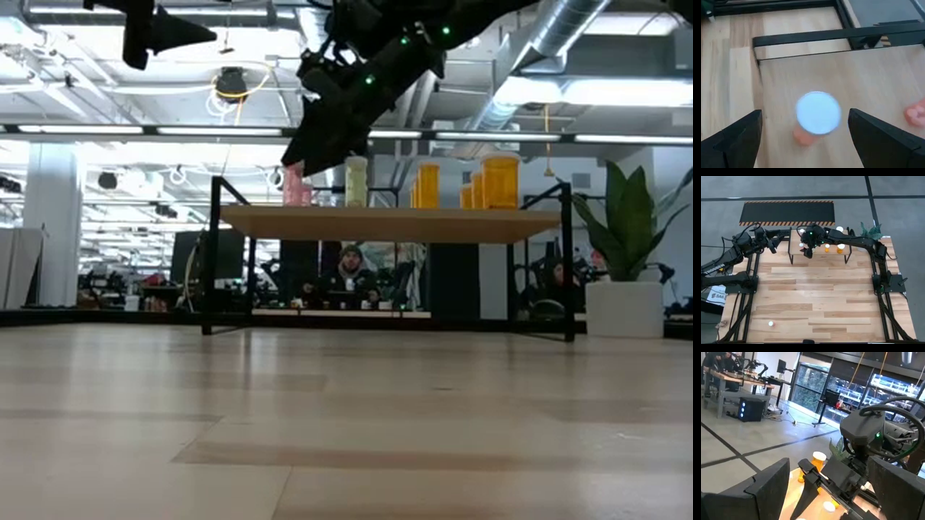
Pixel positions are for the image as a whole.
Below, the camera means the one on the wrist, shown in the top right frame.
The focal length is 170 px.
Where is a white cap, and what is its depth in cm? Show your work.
Location: (817, 114)
Edge pixels: (796, 113), (841, 113)
Span in pixels = 841 − 796 = 45 px
True span ≈ 2.6 cm
Depth = focal length × true span / span in pixels = 170 × 2.6 / 45 = 9.8 cm
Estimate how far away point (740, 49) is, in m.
0.375
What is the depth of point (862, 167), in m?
0.141
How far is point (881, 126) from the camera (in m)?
0.078
